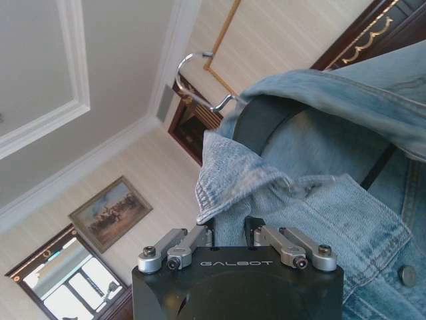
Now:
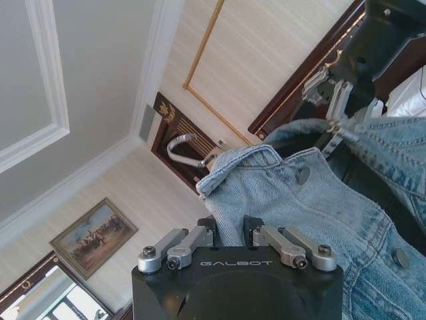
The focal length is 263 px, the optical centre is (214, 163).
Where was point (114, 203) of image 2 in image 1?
[130, 182]
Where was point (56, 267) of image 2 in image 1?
[75, 239]
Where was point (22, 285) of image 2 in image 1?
[43, 254]
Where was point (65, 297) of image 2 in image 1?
[80, 268]
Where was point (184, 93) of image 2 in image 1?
[205, 75]
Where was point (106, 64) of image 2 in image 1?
[128, 41]
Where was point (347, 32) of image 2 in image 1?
[383, 12]
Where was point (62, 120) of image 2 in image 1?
[83, 97]
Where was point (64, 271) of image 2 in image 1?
[82, 243]
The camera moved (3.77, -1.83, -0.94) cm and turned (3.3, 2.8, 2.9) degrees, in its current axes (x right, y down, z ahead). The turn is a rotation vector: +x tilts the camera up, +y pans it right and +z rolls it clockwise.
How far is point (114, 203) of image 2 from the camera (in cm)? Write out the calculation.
Same point in image 1: (130, 182)
Lens distortion: small
With the camera's turn undone = (130, 182) rotated by (-3.3, -2.8, -2.9) degrees = (117, 202)
Parallax in x = 117 - 114 = 3 px, too small to triangulate
Depth ≈ 344.5 cm
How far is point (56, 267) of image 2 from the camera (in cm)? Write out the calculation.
Same point in image 1: (75, 239)
Lens distortion: small
With the camera's turn undone = (75, 239) rotated by (-3.3, -2.8, -2.9) degrees = (60, 266)
Parallax in x = 60 - 56 = 4 px, too small to triangulate
Depth ≈ 287.0 cm
